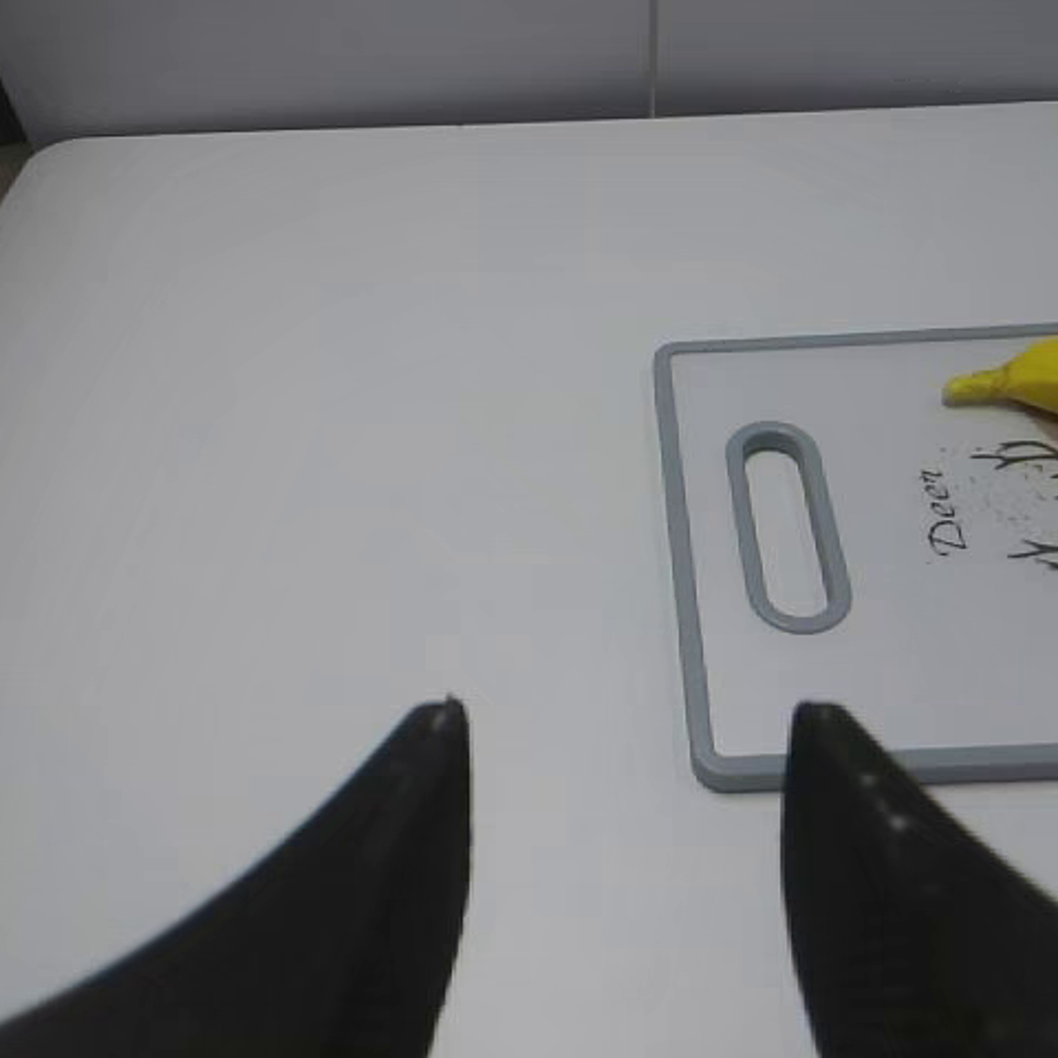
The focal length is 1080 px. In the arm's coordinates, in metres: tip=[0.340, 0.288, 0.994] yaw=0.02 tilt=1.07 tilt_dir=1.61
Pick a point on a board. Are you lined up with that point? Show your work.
Board: pixel (691, 662)
Spot straight below the gripper: below the image
Offset right in the image ≈ 0.022 m
Offset up in the image ≈ 0.163 m
Image right, in the arm's axes = (cos(yaw), sin(yaw)) = (cos(0.02), sin(0.02)) = (1.000, 0.020)
Image up, in the arm's axes = (-sin(yaw), cos(yaw)) = (-0.020, 1.000)
Move = offset right × image right + offset up × image up = 0.022 × (1.000, 0.020) + 0.163 × (-0.020, 1.000) = (0.019, 0.163) m
Target = tip + move = (0.340, 0.288) + (0.019, 0.163) = (0.359, 0.451) m
Length of the move = √(0.019² + 0.163²) = 0.164 m
Lined up (within 0.02 m)? 0.164 ≥ 0.02, so no
